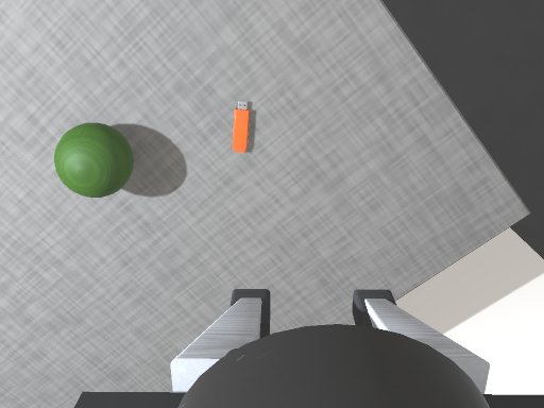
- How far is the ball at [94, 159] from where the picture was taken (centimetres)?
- About 37.2 cm from the camera.
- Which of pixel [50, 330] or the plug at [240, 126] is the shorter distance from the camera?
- The plug at [240, 126], by the look of it.
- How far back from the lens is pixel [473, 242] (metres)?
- Its depth is about 0.456 m.
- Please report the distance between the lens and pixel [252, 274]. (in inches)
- About 18.7 in from the camera.
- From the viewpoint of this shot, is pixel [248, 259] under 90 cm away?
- yes
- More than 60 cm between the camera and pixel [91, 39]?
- no
